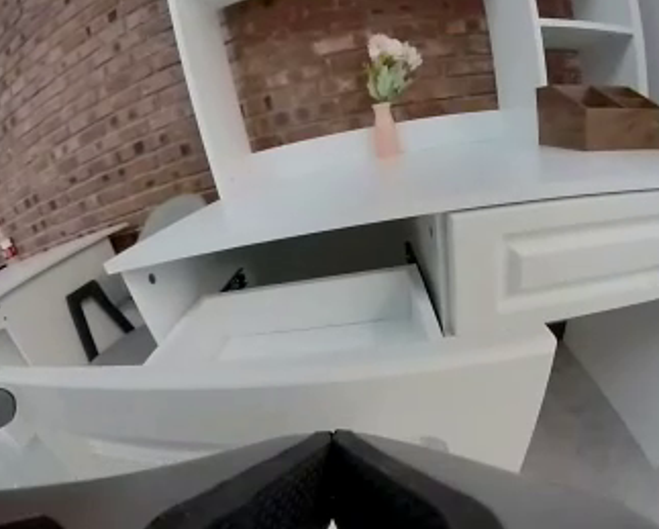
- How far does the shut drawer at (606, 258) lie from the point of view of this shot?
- The depth is 27.5 centimeters.
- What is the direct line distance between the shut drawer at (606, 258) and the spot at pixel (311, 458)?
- 37.4 centimeters or so.
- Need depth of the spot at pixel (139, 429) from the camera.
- The depth is 15.7 centimeters.
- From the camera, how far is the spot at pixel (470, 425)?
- The depth is 12.8 centimeters.
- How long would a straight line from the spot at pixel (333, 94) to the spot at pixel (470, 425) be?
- Roughly 90.6 centimeters in a straight line.
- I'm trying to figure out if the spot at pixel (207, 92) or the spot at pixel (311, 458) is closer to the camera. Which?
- The spot at pixel (311, 458), by the look of it.
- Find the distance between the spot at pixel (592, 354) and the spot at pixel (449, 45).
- It comes to 108.6 centimeters.
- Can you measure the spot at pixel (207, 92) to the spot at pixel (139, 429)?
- My estimate is 69.4 centimeters.
